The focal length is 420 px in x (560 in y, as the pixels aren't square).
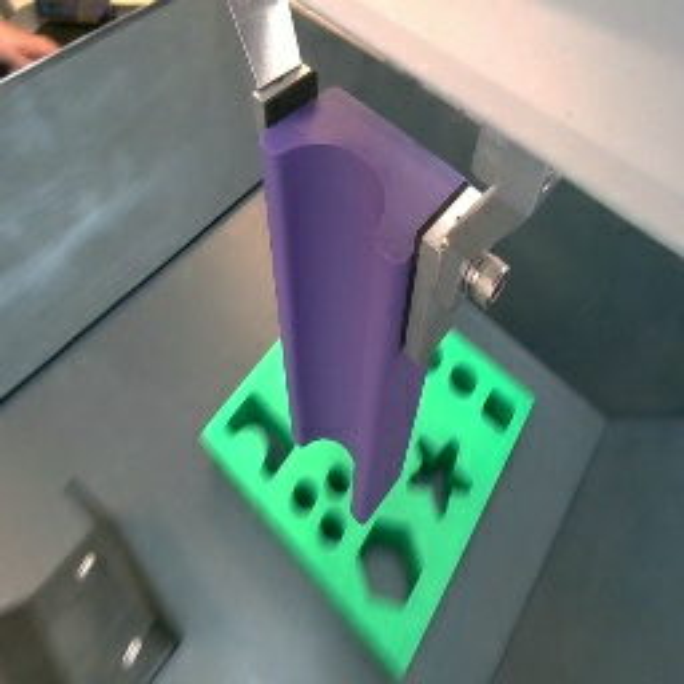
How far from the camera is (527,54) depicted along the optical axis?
6.4 centimetres

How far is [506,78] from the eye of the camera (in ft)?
0.220

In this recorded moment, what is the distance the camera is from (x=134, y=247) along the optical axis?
0.518 metres

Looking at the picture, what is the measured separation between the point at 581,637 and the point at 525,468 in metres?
0.128

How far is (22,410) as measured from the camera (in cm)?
45.0

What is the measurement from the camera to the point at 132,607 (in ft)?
1.193

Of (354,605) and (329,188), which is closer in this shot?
(329,188)

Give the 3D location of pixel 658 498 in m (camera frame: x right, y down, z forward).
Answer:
(0.281, 0.102, 0.357)

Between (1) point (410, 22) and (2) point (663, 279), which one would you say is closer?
(1) point (410, 22)

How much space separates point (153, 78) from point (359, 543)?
1.606ft

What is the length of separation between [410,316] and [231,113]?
1.781 ft

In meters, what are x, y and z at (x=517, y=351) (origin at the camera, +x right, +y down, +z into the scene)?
(0.215, 0.008, 0.489)

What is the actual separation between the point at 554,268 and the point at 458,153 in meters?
0.139

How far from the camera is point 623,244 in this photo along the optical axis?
0.376 m

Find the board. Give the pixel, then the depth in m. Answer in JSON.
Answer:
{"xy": [402, 506], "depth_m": 0.362}

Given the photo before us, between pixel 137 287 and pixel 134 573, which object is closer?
pixel 134 573

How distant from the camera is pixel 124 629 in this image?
35.6 cm

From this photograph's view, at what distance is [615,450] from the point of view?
41.7 cm
